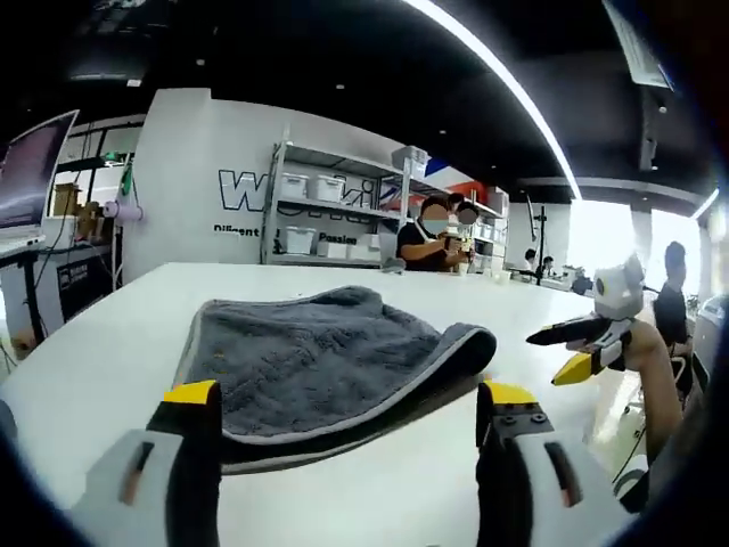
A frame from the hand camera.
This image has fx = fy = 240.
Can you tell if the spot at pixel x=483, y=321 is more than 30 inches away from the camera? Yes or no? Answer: No
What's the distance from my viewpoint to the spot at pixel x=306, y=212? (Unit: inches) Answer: 124.5 inches
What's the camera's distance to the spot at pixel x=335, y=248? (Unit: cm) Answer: 280.2 centimetres
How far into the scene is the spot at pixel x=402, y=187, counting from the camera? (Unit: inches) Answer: 123.0 inches
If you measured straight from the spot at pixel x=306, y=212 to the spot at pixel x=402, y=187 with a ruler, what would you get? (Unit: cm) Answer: 135.7 centimetres
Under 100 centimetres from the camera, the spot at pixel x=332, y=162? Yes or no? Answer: No
